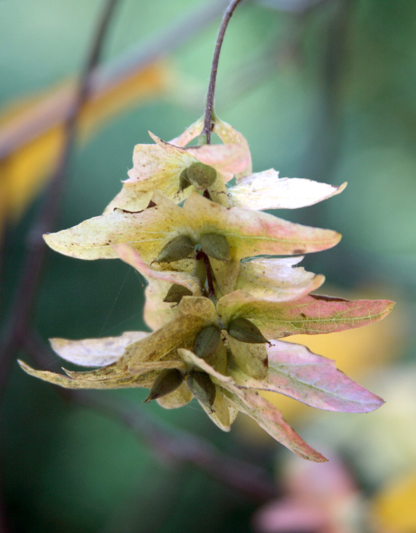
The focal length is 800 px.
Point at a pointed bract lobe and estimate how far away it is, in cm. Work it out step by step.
Pixel: (194, 227)
Edge pixels: (44, 236), (338, 234)
Span in the image = √((338 - 44)² + (236 - 234)²) = 294 px
Physical span ≈ 5.3 cm
Depth = focal length × physical span / span in the image = 800 × 5.3 / 294 = 14.4 cm
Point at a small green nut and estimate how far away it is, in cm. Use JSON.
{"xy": [245, 331], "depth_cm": 14.7}
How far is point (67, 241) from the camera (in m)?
0.147
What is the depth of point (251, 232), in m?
0.143
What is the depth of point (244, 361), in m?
0.151
